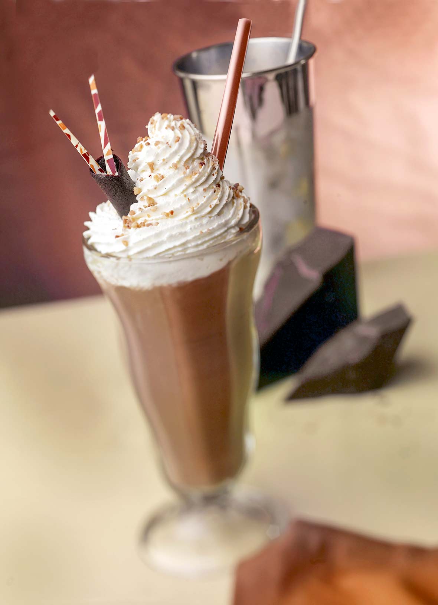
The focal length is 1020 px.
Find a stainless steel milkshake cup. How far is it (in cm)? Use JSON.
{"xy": [262, 132], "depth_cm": 70.7}
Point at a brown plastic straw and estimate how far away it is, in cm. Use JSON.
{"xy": [230, 91], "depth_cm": 51.0}
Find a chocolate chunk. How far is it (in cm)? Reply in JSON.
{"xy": [306, 302], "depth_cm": 72.4}
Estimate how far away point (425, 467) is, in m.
0.635
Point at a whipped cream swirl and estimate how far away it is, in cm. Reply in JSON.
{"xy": [171, 198], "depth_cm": 50.6}
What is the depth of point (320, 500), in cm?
62.2
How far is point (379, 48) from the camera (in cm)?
98.5
